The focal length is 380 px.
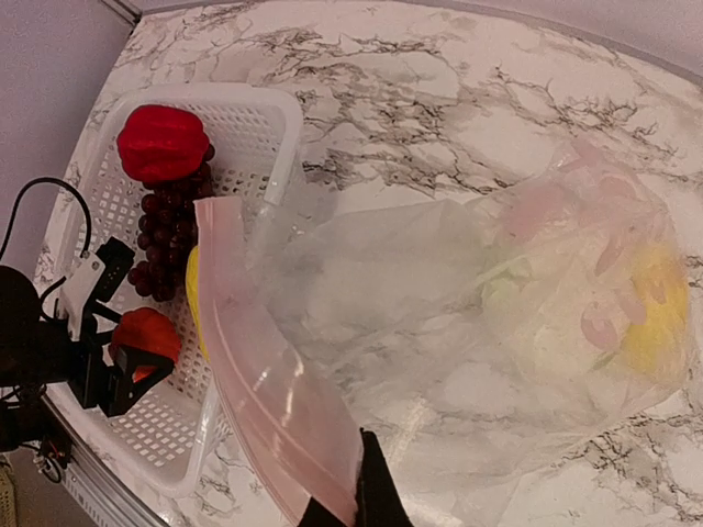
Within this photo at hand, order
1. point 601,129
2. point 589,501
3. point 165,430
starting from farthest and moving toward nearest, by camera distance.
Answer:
point 165,430 → point 601,129 → point 589,501

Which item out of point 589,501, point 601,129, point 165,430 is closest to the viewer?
point 589,501

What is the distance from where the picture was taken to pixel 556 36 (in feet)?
0.991

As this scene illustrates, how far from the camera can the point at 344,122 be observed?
365 millimetres

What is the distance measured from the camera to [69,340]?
26.0cm

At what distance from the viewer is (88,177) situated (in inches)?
13.63

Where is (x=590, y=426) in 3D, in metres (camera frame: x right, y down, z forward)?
(0.205, 0.138, 0.247)

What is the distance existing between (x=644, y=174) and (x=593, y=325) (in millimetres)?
149

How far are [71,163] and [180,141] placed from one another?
1.323ft

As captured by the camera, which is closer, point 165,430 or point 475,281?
point 475,281

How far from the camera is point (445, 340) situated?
304 millimetres

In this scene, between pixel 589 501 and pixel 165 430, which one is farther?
pixel 165 430

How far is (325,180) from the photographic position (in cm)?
36.2

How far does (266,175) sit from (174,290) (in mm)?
157

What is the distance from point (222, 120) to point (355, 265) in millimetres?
183

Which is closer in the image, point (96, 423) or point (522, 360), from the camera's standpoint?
point (522, 360)

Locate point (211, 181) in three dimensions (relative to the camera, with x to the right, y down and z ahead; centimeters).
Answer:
(-14.7, -8.8, 40.3)

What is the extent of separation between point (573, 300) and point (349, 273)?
7.66 inches

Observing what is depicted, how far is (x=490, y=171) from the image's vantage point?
310 millimetres

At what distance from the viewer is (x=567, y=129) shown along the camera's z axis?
29.0 centimetres

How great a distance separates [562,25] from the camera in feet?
0.996

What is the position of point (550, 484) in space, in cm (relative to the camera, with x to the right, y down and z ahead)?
(17.9, 19.3, 25.2)

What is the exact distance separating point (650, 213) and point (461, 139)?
0.186 metres
